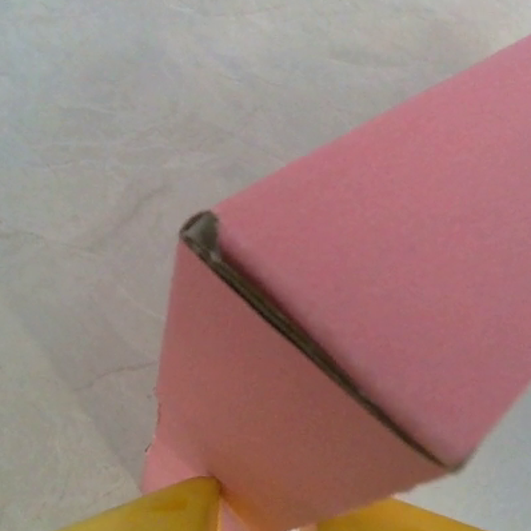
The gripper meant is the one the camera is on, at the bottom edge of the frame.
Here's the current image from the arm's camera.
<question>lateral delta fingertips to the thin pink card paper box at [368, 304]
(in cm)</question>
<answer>right by 1.0</answer>
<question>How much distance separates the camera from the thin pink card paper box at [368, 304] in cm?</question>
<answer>4.9</answer>
